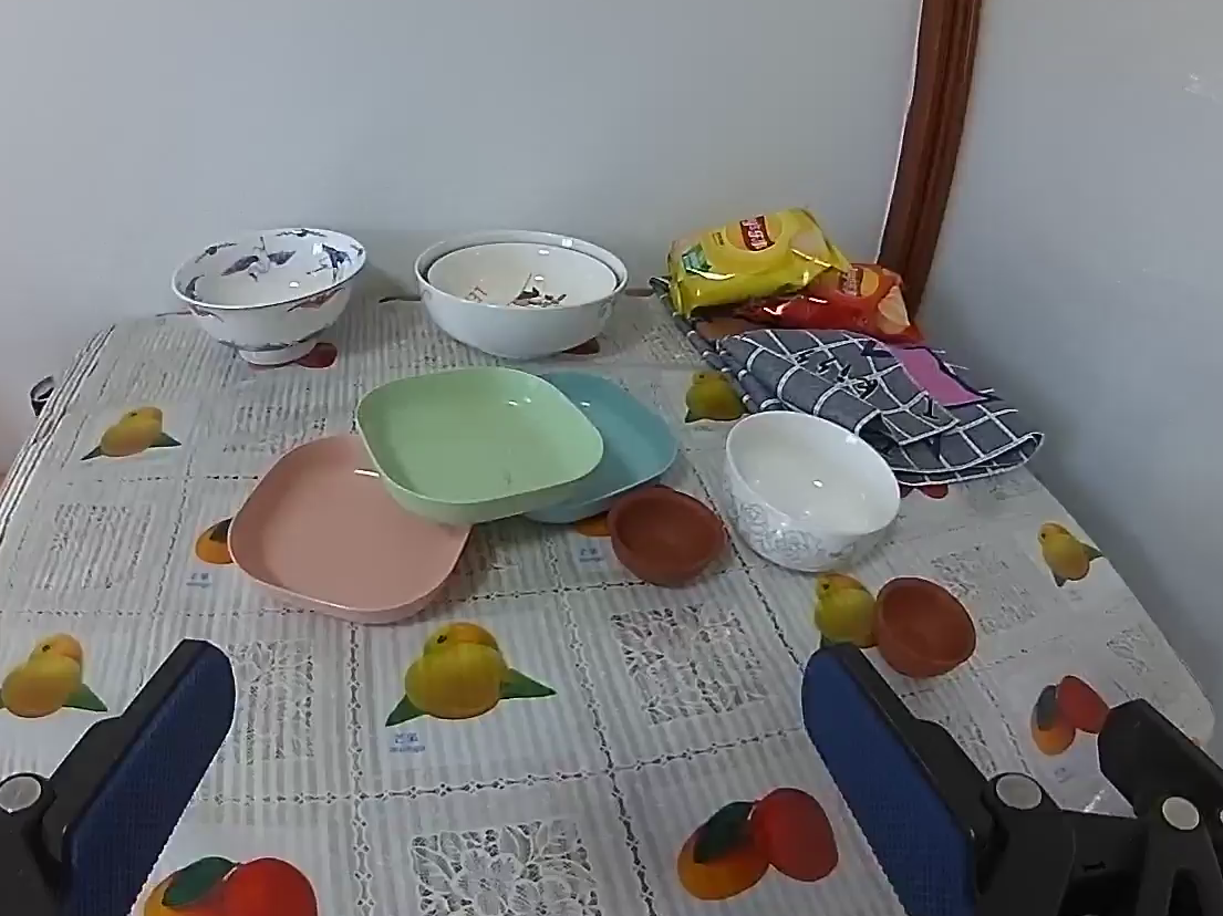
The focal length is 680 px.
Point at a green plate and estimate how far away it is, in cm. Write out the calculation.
Position in the image: (466, 445)
Edge pixels: (374, 462), (591, 424)
Size in the image = √((591 - 374)² + (462 - 424)²) = 220 px
True size ≈ 14.0 cm
Distance from the camera = focal length · true size / size in the image = 680 · 14.0 / 220 = 43.3 cm
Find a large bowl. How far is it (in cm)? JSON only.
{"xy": [528, 280], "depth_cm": 68.6}
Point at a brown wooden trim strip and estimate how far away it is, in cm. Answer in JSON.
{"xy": [921, 145], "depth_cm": 68.3}
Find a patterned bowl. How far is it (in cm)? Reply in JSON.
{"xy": [810, 489], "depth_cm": 44.4}
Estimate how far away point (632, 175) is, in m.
0.695
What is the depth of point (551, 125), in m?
0.649
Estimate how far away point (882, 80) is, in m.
0.664
